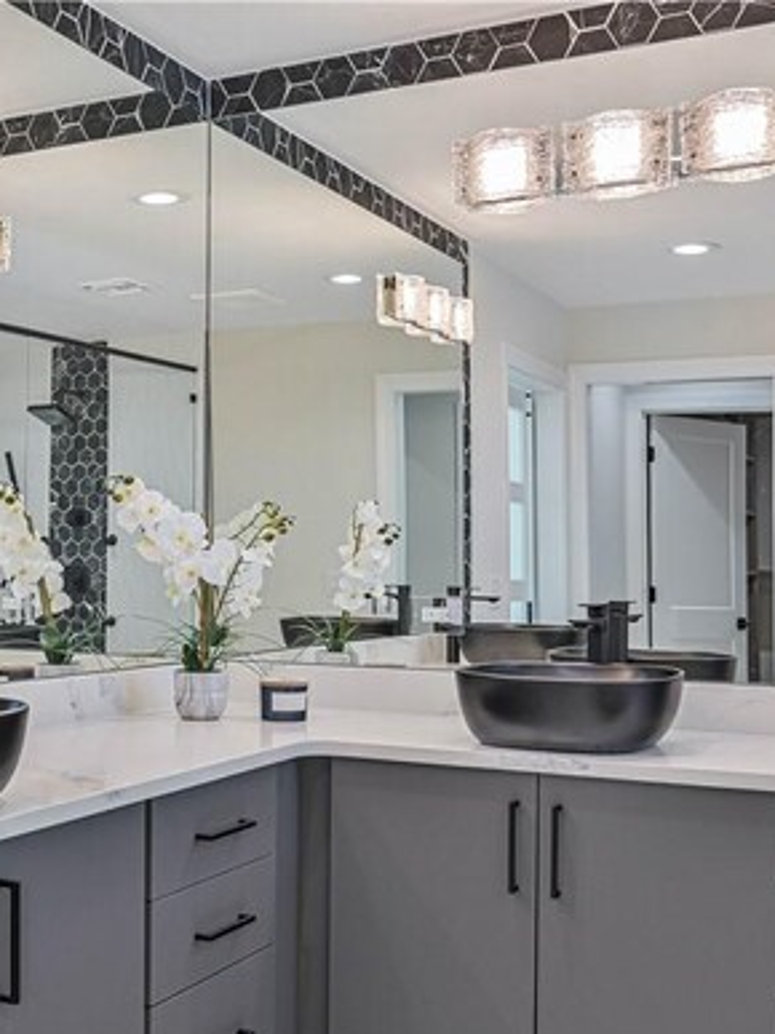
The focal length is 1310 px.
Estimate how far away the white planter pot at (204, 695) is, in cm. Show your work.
Endpoints: (173, 695), (228, 695)
Actual size ≈ 13.0 cm
Apparent size = 228 - 173 = 55 px
Depth = focal length * actual size / apparent size = 1310 * 13.0 / 55 = 309.6 cm
